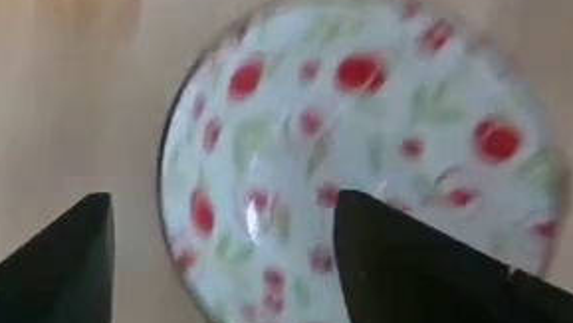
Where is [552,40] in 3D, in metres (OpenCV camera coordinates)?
(0.106, -0.050, 0.278)

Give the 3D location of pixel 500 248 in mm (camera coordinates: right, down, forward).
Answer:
(72, 30, 240)

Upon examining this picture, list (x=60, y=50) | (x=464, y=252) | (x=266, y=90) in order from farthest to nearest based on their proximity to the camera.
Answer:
(x=60, y=50), (x=266, y=90), (x=464, y=252)

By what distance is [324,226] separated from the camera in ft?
0.81

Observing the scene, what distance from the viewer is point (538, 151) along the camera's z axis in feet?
0.76

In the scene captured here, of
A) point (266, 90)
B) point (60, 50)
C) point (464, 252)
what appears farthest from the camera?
point (60, 50)

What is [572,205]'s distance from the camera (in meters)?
0.27

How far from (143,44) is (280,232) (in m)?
0.09

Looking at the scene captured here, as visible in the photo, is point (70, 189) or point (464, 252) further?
point (70, 189)

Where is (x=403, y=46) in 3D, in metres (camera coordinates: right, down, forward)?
(0.038, -0.039, 0.225)

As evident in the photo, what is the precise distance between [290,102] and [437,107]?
5.0cm

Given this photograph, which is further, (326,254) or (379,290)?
(326,254)

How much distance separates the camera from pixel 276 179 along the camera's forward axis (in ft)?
0.82

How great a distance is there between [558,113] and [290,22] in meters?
0.12

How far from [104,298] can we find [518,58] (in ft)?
0.74

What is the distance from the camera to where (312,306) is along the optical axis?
0.25 m

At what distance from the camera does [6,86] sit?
0.800ft

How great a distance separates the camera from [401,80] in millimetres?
233

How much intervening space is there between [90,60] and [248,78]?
0.07 m

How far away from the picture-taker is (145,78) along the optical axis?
0.828 feet

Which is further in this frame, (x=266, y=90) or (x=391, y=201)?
(x=391, y=201)

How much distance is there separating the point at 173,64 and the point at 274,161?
0.185 ft

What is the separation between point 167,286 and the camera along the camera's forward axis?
9.59 inches
